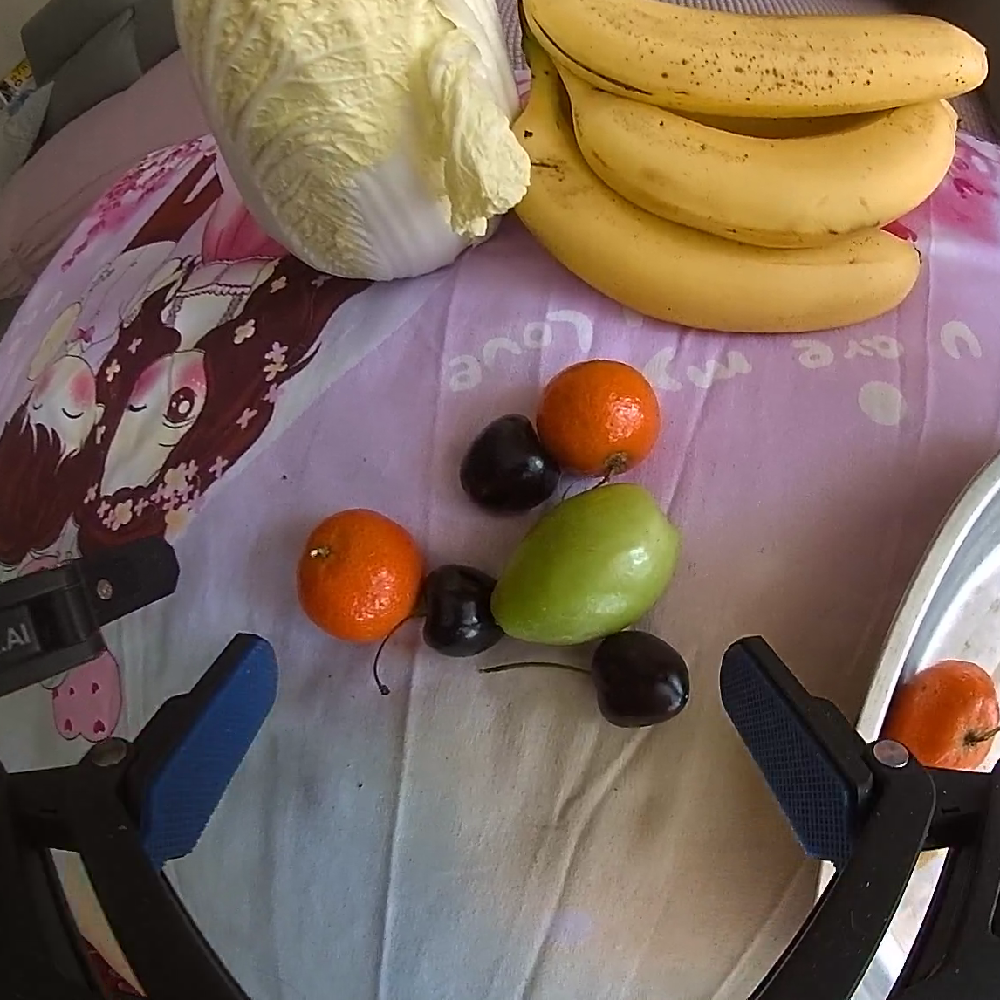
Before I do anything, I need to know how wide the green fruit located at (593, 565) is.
It measures about 5.0 centimeters.
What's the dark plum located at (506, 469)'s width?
roughly 2.8 centimeters
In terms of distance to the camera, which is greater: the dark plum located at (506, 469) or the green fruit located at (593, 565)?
Looks like the dark plum.
